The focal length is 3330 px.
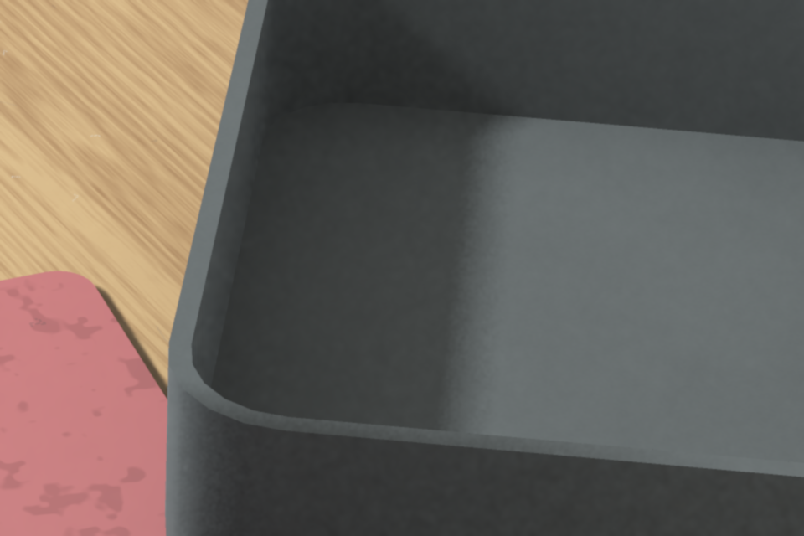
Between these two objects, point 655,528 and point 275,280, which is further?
point 275,280

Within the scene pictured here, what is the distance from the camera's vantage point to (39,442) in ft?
2.273

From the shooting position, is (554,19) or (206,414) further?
(554,19)

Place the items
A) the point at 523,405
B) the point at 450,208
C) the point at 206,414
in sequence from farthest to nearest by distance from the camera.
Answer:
the point at 450,208 → the point at 523,405 → the point at 206,414

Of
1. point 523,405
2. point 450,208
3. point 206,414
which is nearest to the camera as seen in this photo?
point 206,414

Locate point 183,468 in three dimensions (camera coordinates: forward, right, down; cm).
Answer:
(65.0, -4.3, 3.9)

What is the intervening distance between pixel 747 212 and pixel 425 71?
0.284 ft

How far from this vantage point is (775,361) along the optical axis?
72.8 cm

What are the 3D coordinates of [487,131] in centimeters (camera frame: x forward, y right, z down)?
(80.2, 2.0, -3.3)

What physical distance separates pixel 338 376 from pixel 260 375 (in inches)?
0.66

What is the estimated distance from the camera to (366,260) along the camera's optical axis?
0.752 metres

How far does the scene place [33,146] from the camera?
0.795 metres

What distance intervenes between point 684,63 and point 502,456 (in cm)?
19.3

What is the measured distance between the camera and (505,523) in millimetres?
639

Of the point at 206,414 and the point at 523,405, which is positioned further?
the point at 523,405

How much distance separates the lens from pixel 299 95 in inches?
31.63

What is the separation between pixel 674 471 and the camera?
63.0 cm

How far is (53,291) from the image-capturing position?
2.427 ft

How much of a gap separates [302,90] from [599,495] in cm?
20.0

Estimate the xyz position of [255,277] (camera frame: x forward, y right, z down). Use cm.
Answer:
(74.3, -3.3, 0.2)

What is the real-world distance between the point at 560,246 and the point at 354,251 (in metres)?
0.048

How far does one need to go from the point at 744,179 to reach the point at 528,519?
17.6cm

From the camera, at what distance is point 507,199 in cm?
77.7
